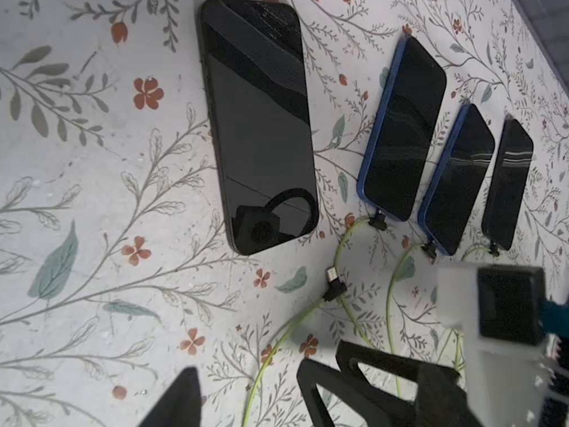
The blue-edged phone at (457, 179) sits 13.4 inches from the gripper's fingertips.
